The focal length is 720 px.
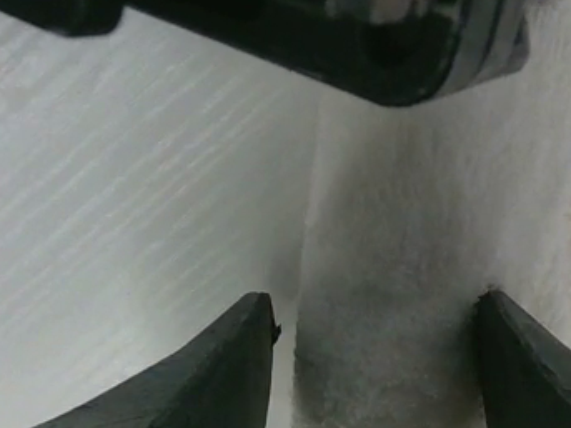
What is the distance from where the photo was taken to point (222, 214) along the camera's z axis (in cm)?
15.4

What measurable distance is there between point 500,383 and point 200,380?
0.054 meters

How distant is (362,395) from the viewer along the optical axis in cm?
14.4

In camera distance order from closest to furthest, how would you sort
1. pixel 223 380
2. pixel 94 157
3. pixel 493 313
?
1. pixel 223 380
2. pixel 493 313
3. pixel 94 157

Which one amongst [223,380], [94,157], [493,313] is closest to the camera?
[223,380]

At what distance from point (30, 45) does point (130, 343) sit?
0.212 ft

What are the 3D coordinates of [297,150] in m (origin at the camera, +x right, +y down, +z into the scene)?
(0.003, -0.013, 0.151)

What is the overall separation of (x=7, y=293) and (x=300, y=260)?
61 millimetres

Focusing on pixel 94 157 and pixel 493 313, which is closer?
pixel 493 313

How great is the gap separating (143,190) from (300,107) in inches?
1.43

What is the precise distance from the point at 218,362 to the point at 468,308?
6.0 cm

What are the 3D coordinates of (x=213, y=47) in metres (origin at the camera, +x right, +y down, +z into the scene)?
(-0.013, -0.033, 0.145)

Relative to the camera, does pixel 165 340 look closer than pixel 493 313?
No

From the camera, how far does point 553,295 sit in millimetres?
152

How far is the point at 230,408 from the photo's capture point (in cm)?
11.0

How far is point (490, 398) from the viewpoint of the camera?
13.3 centimetres

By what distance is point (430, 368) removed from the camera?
0.143m

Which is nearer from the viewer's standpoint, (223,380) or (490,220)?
(223,380)

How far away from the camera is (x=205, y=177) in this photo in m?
0.152

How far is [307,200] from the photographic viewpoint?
0.506 ft

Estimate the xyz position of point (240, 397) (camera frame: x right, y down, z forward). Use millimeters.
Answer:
(-7, 30, 118)

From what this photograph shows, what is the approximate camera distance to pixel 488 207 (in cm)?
13.9
